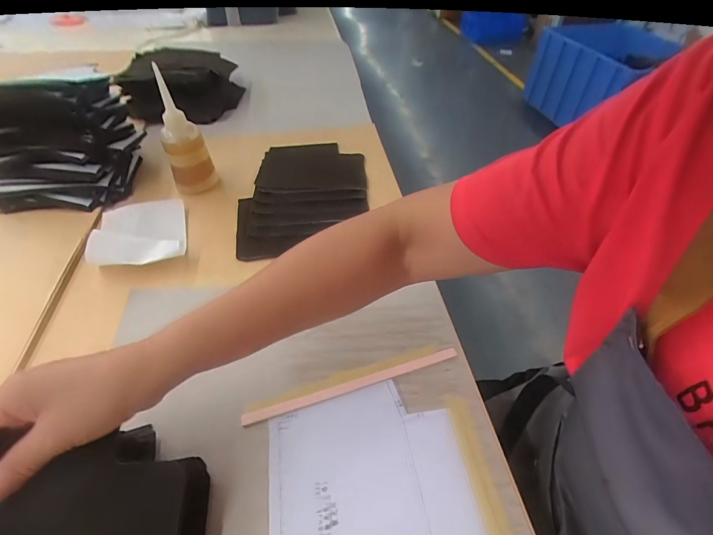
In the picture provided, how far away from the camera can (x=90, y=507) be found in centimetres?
26.0

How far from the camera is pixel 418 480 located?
0.312 meters

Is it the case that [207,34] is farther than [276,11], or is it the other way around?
[276,11]

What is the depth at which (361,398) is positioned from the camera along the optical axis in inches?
14.14

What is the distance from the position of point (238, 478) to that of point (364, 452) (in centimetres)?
10.8

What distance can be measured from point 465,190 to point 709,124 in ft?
0.455

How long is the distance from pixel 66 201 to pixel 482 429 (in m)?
0.619

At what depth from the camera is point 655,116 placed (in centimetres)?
20.8

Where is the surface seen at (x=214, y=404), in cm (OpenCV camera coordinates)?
(-13.6, 13.1, 35.8)

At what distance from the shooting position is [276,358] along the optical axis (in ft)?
1.290

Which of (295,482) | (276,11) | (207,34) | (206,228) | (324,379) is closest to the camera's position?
(295,482)

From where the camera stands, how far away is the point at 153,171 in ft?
2.206

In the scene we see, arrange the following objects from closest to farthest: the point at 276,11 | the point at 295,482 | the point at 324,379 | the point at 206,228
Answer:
the point at 295,482
the point at 324,379
the point at 206,228
the point at 276,11

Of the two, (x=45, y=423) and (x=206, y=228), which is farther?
(x=206, y=228)

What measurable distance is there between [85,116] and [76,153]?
2.14 inches

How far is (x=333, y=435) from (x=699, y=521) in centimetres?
24.6

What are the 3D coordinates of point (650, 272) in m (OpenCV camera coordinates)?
(0.179, 0.003, 0.227)

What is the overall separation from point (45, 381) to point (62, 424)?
3.1cm

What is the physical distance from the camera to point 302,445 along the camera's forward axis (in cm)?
33.2

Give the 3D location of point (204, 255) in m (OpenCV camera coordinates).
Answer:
(-0.206, -0.016, 0.507)

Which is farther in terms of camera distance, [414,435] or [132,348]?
[414,435]

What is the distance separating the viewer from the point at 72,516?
254 millimetres

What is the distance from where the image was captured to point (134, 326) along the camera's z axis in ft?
1.361
